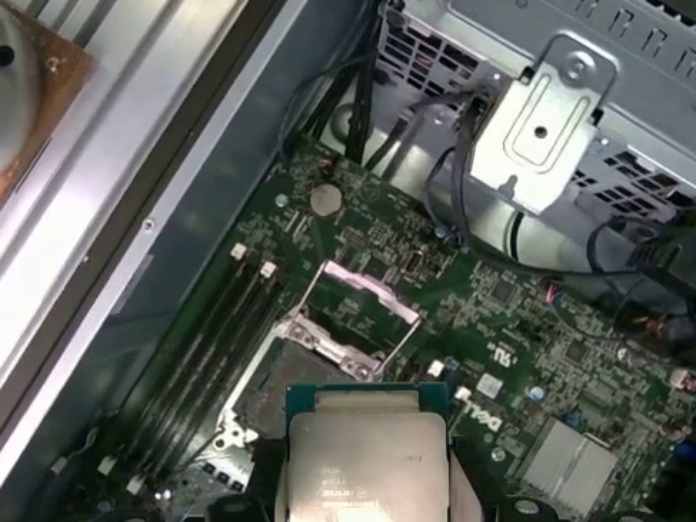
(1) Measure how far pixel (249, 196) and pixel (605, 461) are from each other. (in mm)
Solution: About 268 millimetres, straight-line.
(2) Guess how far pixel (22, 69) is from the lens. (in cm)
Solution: Roughly 34.4 centimetres from the viewpoint.
